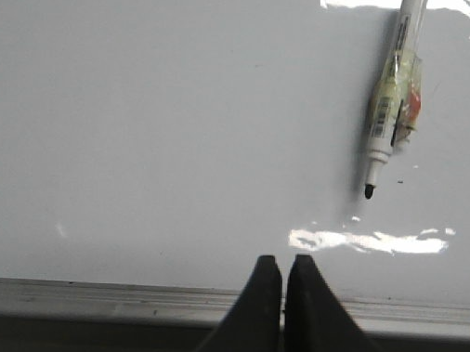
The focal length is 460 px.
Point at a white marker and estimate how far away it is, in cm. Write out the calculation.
Pixel: (391, 92)
Endpoints: (379, 81), (408, 89)
Span in the image = √((408 − 379)² + (89 − 81)²) = 30 px
Physical span ≈ 1.7 cm
Distance = focal length × physical span / span in the image = 460 × 1.7 / 30 = 26.1 cm
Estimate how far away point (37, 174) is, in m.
0.258
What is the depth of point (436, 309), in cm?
26.5
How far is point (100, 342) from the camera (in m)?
0.237
